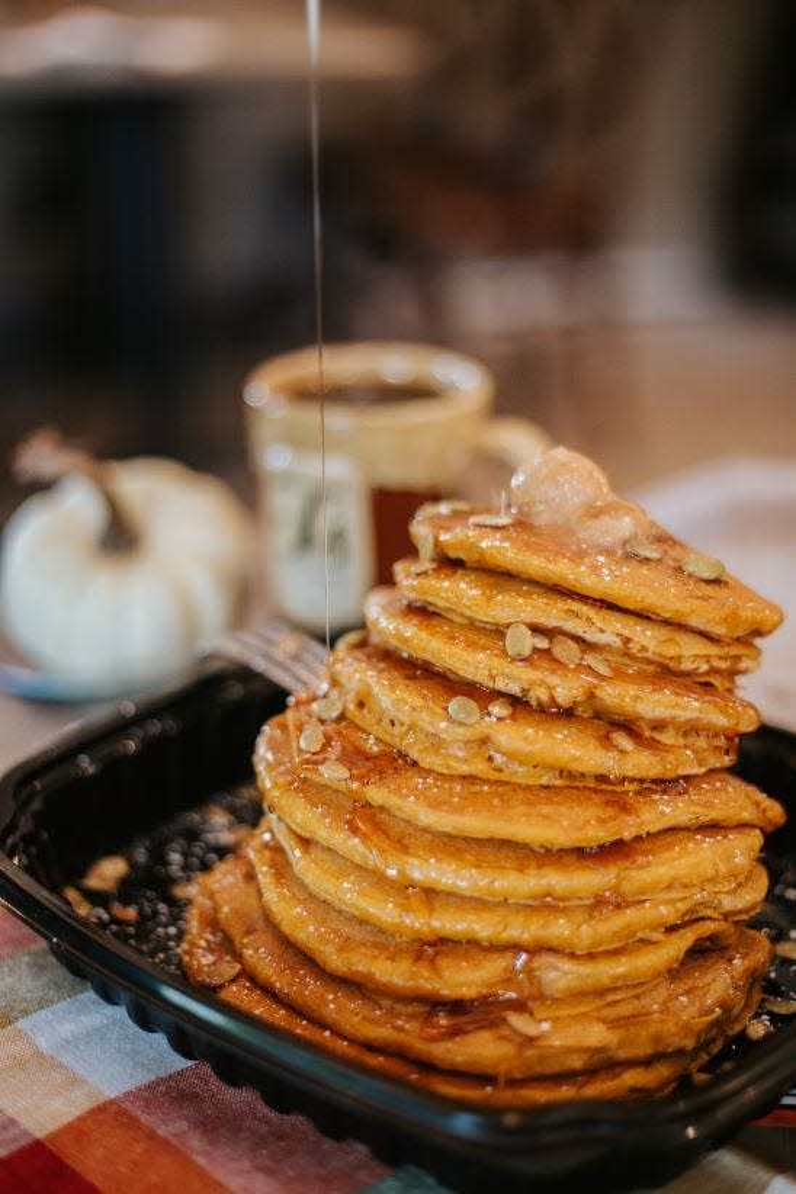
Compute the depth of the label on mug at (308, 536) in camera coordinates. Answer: 66.7 centimetres
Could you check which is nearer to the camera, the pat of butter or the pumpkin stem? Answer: the pat of butter
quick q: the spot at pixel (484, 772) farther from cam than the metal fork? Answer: no
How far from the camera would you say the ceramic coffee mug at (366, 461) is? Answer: 66.6 centimetres
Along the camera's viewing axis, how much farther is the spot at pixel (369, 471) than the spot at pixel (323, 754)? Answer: 19.3 centimetres
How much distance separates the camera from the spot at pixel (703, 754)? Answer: 46.7 centimetres
